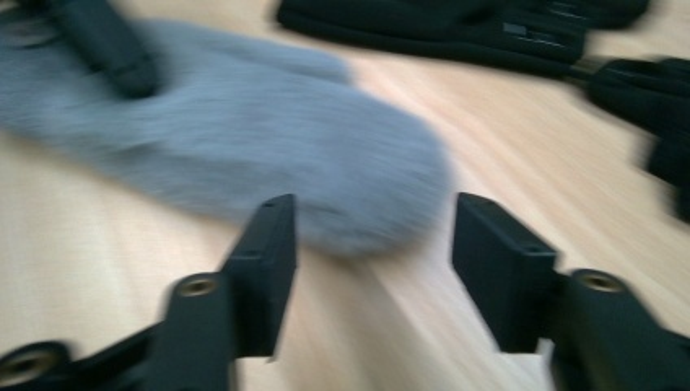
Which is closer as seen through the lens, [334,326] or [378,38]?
[334,326]

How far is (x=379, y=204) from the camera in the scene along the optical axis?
13.7 centimetres

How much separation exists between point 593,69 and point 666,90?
0.032m

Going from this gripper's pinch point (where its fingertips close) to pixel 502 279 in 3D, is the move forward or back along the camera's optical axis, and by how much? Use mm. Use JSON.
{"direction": "back", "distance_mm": 39}

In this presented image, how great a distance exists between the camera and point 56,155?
0.172 meters

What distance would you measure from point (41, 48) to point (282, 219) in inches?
6.91

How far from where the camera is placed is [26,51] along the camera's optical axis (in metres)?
0.171

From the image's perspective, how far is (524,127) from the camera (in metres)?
0.176

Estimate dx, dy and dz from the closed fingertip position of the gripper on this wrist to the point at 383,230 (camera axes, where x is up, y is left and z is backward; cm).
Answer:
(-0.7, -0.6, -2.3)

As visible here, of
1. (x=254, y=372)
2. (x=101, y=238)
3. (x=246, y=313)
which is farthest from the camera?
(x=101, y=238)

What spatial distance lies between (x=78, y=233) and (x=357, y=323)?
124mm

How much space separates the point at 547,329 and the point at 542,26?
0.181 m

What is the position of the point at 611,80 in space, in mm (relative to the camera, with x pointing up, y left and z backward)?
(57, -132, -173)

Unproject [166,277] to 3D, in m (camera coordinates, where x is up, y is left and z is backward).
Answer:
(-0.033, 0.071, -0.141)

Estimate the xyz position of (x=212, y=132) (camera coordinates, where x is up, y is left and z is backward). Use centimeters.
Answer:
(2.7, 5.8, -15.6)

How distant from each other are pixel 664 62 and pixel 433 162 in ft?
0.423

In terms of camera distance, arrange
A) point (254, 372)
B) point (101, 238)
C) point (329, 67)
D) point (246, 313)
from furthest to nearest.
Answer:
point (329, 67) → point (101, 238) → point (254, 372) → point (246, 313)

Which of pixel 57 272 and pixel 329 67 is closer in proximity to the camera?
pixel 57 272

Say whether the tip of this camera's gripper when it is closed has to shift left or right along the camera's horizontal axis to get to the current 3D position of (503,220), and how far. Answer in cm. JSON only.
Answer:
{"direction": "right", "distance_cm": 2.8}

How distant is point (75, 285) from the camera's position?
5.51 inches

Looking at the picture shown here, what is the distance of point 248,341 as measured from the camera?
0.070m

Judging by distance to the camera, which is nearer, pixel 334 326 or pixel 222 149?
pixel 334 326

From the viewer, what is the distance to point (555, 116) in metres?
0.179

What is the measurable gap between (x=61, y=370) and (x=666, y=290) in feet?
0.615

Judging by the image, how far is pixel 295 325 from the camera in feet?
0.434

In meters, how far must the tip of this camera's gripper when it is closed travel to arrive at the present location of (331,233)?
0.027

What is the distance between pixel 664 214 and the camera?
0.498 ft
